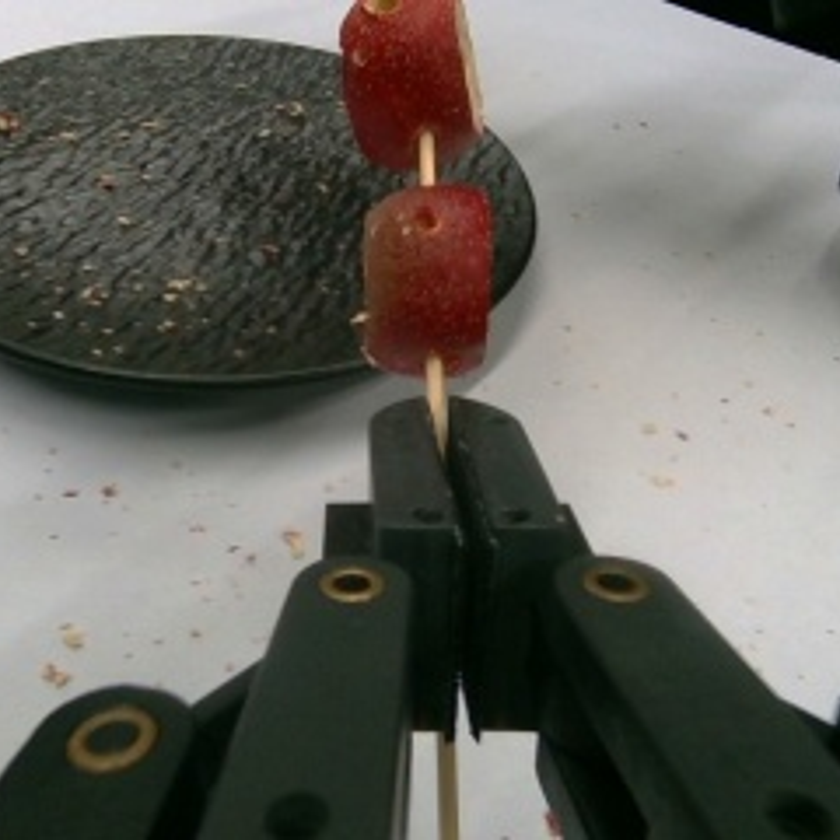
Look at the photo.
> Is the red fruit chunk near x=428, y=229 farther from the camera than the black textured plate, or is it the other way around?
The black textured plate
